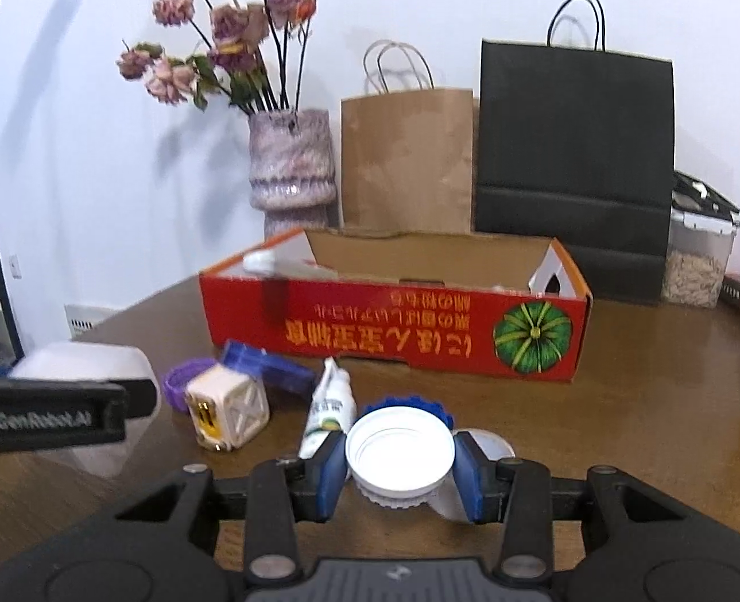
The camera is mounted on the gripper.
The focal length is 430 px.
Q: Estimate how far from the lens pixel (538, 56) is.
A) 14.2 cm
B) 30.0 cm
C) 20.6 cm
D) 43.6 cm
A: D)
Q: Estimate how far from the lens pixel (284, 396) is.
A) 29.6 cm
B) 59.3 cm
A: A)
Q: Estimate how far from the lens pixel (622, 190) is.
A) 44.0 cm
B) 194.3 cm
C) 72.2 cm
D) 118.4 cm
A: A)
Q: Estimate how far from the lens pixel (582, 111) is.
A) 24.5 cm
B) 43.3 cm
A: B)
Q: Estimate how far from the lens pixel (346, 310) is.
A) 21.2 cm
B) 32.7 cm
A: B)
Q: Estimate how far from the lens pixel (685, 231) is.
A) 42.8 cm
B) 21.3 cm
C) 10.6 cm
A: A)
